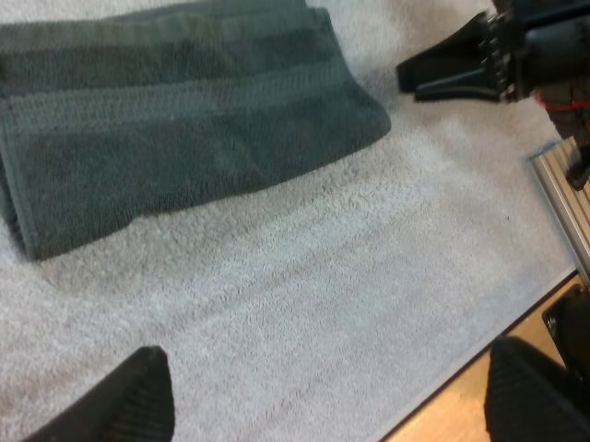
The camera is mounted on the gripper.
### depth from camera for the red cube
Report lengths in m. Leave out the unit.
Not in view.

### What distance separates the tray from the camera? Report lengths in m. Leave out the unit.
Can't see any tray.

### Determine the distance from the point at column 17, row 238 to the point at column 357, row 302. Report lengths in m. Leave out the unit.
0.235

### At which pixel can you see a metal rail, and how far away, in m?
column 568, row 198, 0.581 m

